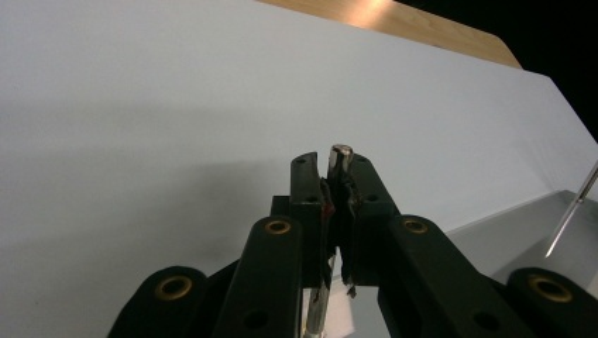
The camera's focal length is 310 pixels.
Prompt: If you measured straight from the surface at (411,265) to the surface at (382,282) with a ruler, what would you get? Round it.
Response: 0.02m

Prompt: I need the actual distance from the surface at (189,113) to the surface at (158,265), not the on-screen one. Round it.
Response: 0.06m

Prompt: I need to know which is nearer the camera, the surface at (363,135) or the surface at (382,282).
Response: the surface at (382,282)

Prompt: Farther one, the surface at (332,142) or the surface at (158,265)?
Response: the surface at (332,142)

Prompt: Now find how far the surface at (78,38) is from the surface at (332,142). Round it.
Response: 0.12m

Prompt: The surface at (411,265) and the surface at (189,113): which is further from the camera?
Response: the surface at (189,113)

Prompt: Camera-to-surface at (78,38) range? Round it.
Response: 0.12m

